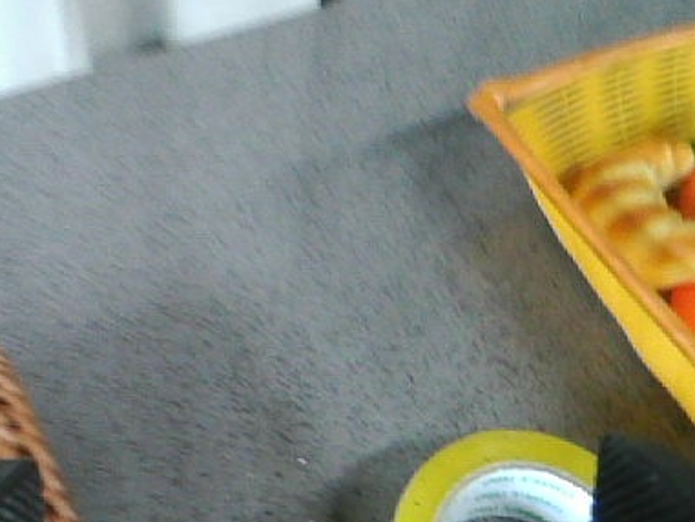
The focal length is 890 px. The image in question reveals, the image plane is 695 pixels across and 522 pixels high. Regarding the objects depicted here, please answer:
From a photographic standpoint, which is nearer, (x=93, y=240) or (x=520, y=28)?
(x=93, y=240)

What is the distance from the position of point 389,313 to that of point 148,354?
126mm

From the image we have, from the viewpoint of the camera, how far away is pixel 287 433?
1.393 ft

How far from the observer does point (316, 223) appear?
0.513 metres

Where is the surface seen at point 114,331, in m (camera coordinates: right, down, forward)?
(-0.118, 0.036, 0.452)

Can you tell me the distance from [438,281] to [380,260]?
35 millimetres

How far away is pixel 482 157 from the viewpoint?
0.554m

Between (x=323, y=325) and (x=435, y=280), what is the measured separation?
6.8cm

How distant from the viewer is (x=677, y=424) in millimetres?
439

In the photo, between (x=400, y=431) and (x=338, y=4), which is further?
(x=338, y=4)

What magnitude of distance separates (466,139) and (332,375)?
0.195m

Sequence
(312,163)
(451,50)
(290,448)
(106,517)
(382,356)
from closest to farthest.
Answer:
(106,517) < (290,448) < (382,356) < (312,163) < (451,50)

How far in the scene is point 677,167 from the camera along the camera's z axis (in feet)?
1.664

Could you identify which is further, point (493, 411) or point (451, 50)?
point (451, 50)

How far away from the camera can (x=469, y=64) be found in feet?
2.017

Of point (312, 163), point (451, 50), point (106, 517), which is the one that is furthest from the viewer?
point (451, 50)

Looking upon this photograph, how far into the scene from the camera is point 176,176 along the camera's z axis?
0.527m

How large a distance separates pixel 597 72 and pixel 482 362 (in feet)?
0.615

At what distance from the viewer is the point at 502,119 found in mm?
482

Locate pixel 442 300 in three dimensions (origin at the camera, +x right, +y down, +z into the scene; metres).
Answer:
(0.051, 0.021, 0.480)

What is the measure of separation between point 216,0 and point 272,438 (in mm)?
317

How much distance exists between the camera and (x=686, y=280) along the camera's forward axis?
0.449 m

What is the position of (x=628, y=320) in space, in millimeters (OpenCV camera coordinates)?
(136, 29, 435)
